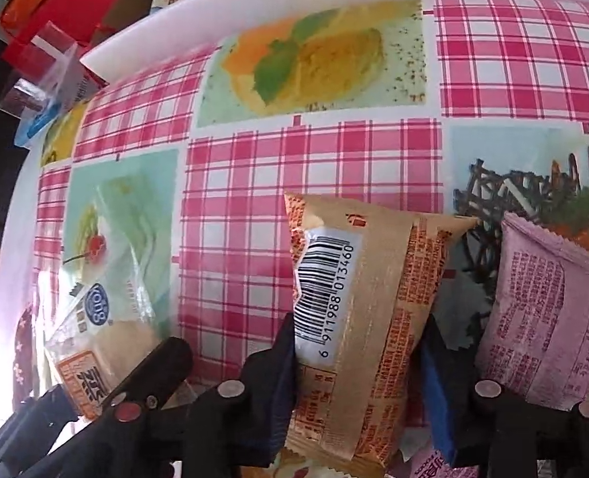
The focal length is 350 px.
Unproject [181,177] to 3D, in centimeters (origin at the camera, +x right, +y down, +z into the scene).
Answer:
(-5.9, -3.1, 17.4)

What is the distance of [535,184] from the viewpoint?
0.107 m

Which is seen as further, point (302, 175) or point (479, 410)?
point (302, 175)

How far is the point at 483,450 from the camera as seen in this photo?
57 mm

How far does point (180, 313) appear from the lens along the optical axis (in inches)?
6.63

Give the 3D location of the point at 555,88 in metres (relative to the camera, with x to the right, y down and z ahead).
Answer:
(0.103, -0.062, 0.104)

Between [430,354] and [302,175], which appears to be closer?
[430,354]

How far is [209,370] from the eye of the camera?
0.157 m

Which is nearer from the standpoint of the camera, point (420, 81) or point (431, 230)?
point (431, 230)

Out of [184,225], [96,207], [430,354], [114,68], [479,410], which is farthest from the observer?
[114,68]

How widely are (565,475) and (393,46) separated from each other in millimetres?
166

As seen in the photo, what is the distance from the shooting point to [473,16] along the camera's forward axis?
0.122 m

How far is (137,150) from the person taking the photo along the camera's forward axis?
0.191 meters

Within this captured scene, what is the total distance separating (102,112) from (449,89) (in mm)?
225

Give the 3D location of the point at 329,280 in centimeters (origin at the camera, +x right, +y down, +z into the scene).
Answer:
(0.9, 1.1, 9.4)

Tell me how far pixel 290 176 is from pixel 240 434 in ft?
0.348

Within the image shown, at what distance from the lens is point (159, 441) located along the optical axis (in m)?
0.069

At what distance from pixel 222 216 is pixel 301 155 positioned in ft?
0.150

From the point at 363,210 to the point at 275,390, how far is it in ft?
0.174

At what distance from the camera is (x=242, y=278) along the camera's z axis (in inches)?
6.09

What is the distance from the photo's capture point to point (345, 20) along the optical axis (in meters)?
0.150

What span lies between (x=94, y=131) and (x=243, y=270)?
0.535 feet

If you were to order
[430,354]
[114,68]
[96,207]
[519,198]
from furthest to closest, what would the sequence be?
[114,68] → [96,207] → [519,198] → [430,354]
